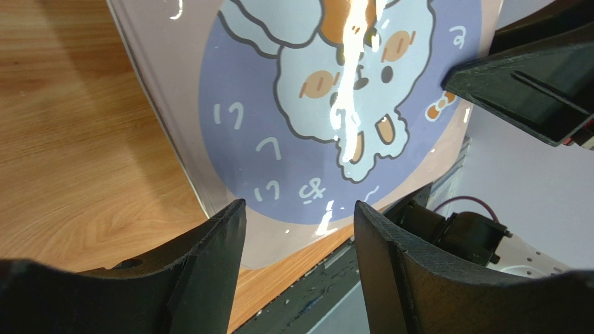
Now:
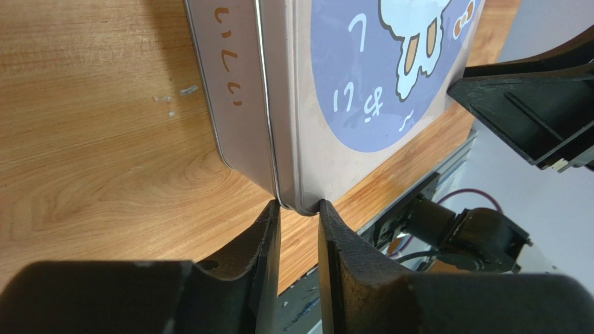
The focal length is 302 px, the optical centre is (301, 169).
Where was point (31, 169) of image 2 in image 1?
[96, 201]
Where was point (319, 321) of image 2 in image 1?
[321, 318]
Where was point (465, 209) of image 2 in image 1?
[453, 213]
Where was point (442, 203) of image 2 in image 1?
[438, 210]
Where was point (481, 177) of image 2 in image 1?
[478, 181]
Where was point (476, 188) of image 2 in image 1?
[474, 192]
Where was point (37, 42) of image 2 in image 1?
[102, 123]
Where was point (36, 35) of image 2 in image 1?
[102, 119]
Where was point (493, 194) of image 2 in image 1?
[490, 197]
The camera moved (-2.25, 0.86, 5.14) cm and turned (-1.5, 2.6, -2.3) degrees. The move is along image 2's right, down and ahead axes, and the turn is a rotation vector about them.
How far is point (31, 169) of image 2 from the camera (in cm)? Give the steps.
Match in image 1: (96, 201)
Lens distortion: small
Corrected for the turn = (96, 201) rotated by (1.5, -2.6, 2.3) degrees = (75, 185)
Disparity in x = 75 - 31 = 44 px
Pixels from centre = 75 - 301 = -226 px
Depth = (focal length * move right - pixels from centre * move ahead) / disparity = (302 * (-2.25) - (-226) * 5.14) / 44 = (-679.5 - (-1161.64)) / 44 = 482.14 / 44 = 11.0 cm
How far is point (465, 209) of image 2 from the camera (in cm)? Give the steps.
Match in image 1: (453, 213)
Lens distortion: small
Corrected for the turn = (453, 213) rotated by (1.5, -2.6, 2.3) degrees = (434, 210)
Disparity in x = 434 - 465 = -31 px
Pixels from centre = 434 - 301 = 133 px
Depth = (focal length * move right - pixels from centre * move ahead) / disparity = (302 * (-2.25) - 133 * 5.14) / (-31) = (-679.5 - 683.62) / (-31) = -1363.12 / (-31) = 44.0 cm
